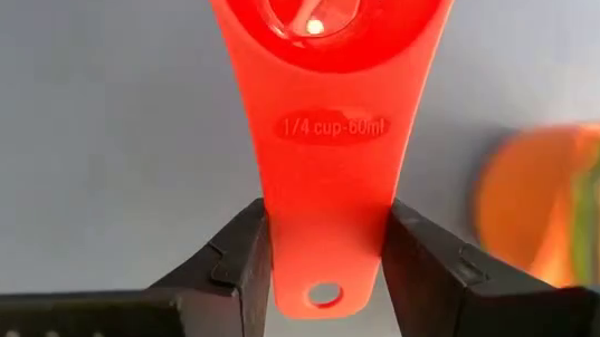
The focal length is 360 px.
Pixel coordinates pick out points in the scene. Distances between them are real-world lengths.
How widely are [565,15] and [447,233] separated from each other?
218 millimetres

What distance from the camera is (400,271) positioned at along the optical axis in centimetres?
8.6

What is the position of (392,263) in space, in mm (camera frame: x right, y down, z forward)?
(23, 24, 92)

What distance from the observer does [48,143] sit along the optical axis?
0.13 meters

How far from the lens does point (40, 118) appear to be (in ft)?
0.42

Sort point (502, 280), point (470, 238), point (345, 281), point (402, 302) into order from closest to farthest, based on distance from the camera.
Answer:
point (502, 280)
point (402, 302)
point (345, 281)
point (470, 238)

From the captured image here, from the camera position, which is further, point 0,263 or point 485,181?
point 485,181

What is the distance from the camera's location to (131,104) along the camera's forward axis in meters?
0.14

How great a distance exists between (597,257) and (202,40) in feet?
0.57

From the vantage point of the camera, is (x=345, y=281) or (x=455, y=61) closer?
(x=345, y=281)

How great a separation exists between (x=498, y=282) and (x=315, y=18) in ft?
0.19

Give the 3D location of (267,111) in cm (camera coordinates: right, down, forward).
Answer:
(-0.7, -1.2, 7.5)

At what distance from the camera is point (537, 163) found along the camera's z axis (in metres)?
0.17

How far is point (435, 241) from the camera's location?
0.08 meters

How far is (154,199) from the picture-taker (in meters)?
0.14

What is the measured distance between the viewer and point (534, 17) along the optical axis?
0.688 feet

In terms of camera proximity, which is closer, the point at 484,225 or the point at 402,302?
the point at 402,302

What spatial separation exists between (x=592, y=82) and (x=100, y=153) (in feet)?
0.94

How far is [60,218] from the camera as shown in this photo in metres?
0.13

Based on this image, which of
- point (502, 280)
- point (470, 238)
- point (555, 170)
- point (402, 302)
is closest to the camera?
point (502, 280)

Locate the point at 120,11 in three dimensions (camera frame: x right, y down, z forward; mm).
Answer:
(-68, -59, 135)

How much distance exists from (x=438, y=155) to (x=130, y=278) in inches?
6.14

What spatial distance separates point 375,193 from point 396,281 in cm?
2.2
